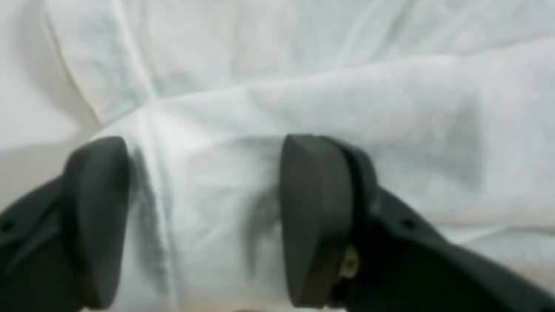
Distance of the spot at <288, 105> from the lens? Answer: The depth of the spot at <288, 105> is 12.2 cm.
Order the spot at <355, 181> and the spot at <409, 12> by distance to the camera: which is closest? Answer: Out of the spot at <355, 181> and the spot at <409, 12>, closest to the camera is the spot at <355, 181>.
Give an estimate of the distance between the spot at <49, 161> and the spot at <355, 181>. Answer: The spot at <355, 181> lies at a distance from the spot at <49, 161> of about 11.1 cm.
